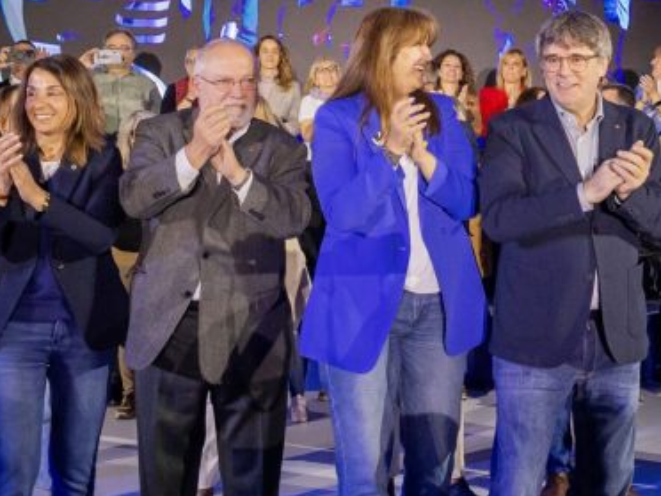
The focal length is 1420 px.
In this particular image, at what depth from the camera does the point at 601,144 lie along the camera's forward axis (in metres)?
3.38

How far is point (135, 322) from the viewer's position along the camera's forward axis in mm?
3659

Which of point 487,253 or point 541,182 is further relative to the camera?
point 487,253

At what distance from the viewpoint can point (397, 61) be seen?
342 cm

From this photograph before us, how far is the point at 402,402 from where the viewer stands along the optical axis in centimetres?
360

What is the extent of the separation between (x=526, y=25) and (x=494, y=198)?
24.9 ft

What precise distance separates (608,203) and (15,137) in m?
1.45

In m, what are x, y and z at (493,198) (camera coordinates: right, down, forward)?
(0.39, -0.12, 3.40)

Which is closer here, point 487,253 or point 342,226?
point 342,226

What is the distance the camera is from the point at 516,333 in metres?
3.37

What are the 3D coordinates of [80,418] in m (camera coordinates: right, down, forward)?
(-0.63, 0.44, 3.69)

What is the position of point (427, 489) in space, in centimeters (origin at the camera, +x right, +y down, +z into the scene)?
(25, 62, 365)

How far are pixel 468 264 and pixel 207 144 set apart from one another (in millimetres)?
705

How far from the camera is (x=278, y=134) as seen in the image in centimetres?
377

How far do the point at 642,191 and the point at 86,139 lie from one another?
1468 millimetres

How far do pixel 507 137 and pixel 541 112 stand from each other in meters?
0.10

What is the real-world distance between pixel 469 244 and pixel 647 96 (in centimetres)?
421

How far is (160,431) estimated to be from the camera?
372cm

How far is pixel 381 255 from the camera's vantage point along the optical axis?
3.48 meters

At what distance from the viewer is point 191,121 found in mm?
3732
